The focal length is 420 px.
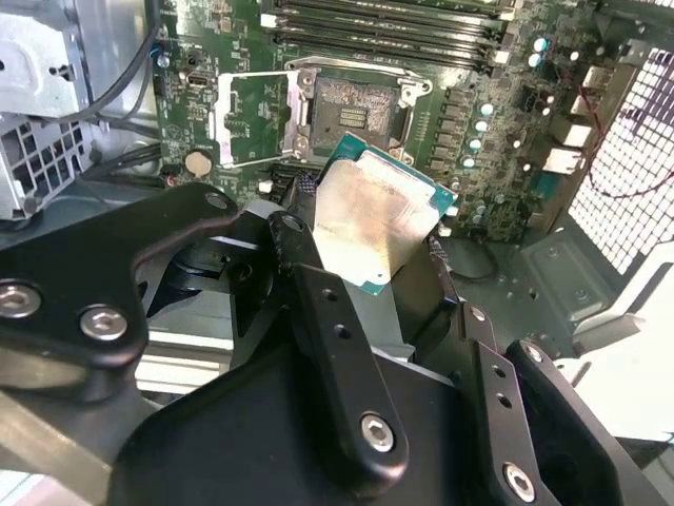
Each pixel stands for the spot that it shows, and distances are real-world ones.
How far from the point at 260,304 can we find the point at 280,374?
0.112 feet

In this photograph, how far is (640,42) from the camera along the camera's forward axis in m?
0.244

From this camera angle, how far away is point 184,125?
0.310 metres

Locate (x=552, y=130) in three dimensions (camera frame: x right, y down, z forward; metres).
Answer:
(0.155, -0.086, 0.296)

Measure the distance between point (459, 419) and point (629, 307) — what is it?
0.661 feet

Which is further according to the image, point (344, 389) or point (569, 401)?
point (569, 401)

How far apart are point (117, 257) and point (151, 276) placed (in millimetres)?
12

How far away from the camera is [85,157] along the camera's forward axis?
0.329m

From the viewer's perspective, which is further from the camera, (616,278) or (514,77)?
(514,77)

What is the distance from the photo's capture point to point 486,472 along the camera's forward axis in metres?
0.065

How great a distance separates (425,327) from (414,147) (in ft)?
0.710

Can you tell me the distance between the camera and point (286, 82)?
0.291m

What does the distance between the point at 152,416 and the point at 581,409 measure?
0.092m

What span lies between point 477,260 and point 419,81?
14.6 cm

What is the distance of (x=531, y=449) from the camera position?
74 millimetres

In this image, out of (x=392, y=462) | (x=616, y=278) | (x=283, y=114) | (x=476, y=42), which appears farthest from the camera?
(x=283, y=114)

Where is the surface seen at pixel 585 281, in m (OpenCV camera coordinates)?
(0.155, 0.019, 0.257)

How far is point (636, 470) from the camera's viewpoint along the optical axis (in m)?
0.084

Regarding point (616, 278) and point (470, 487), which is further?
point (616, 278)

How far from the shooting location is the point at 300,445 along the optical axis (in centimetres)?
6.2

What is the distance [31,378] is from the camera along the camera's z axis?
0.055 m

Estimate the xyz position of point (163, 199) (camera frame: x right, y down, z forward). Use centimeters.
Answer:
(-3.8, -1.2, 9.4)

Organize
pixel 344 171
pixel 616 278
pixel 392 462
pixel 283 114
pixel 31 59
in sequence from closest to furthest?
pixel 392 462, pixel 344 171, pixel 31 59, pixel 616 278, pixel 283 114
